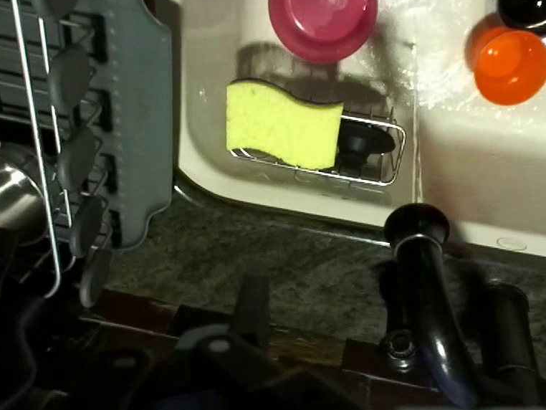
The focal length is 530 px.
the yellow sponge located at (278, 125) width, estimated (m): 0.067
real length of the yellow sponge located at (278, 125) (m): 0.113
